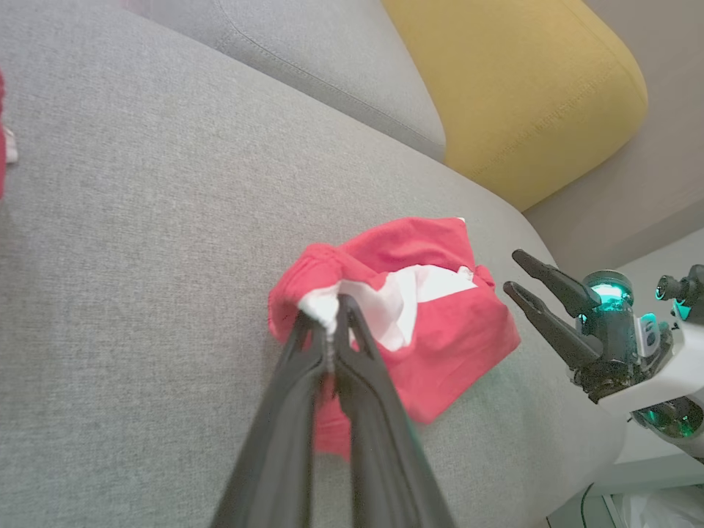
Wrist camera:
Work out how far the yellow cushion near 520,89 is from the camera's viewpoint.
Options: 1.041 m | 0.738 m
0.738 m

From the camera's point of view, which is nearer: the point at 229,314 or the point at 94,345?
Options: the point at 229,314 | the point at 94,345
the point at 94,345

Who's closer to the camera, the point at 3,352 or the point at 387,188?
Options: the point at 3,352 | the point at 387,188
the point at 3,352

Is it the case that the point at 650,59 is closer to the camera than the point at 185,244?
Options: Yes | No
No

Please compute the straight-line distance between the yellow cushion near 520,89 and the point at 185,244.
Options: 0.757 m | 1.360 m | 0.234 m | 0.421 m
0.757 m

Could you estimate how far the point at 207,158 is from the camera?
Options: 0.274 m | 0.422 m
0.274 m

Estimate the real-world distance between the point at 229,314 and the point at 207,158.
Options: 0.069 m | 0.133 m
0.133 m

